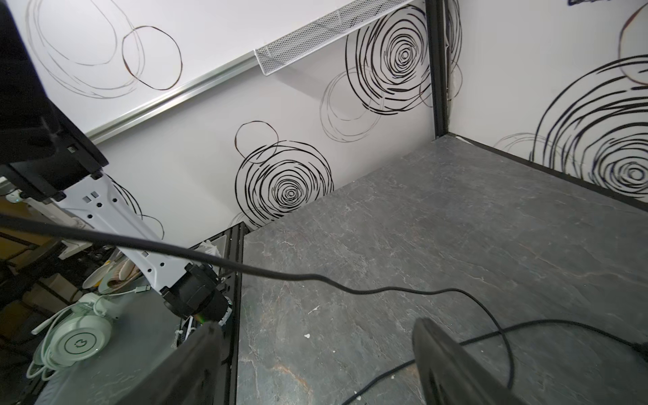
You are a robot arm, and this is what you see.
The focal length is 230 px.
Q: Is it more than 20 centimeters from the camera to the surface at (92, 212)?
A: Yes.
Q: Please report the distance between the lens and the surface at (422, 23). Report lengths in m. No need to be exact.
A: Around 0.62 meters.
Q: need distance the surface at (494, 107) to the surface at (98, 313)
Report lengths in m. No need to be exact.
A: About 1.10 meters, straight-line.
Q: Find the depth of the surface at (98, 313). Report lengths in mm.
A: 544 millimeters.
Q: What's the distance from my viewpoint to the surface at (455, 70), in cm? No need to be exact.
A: Looks like 66 centimeters.
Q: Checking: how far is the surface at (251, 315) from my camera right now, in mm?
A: Close to 475 millimeters.
